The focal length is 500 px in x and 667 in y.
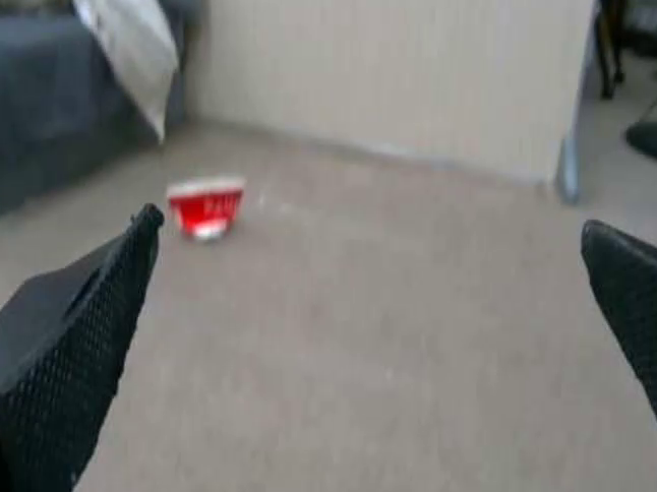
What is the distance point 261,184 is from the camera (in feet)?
4.16

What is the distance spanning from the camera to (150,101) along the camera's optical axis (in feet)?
4.38

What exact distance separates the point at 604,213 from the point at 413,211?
49.8 centimetres

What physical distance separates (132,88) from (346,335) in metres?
0.83

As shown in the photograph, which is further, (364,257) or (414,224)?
(414,224)

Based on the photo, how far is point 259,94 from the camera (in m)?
1.57

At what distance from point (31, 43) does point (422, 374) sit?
37.39 inches

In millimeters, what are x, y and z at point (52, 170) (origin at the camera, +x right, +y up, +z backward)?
(-647, 133, -1166)

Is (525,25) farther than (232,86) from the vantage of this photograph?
No

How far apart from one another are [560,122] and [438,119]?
0.33 metres

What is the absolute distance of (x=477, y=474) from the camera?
59.2cm

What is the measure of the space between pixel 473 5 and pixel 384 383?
0.92 m

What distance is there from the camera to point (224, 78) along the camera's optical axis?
5.222 feet

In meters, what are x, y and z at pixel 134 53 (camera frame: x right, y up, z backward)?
(-0.490, 0.366, -1.259)

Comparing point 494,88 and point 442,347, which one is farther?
point 494,88

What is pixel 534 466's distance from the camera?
606 mm

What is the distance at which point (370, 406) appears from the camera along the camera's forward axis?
2.225 ft

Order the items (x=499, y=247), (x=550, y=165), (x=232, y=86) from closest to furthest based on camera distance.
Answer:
(x=499, y=247) → (x=550, y=165) → (x=232, y=86)

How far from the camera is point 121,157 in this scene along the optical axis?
137.8 centimetres

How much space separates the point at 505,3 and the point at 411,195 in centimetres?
46.0

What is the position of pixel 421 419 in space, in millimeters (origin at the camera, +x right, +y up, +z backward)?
(124, -174, -663)

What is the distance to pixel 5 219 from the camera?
1.08 m

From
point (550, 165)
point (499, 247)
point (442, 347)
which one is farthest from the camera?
point (550, 165)
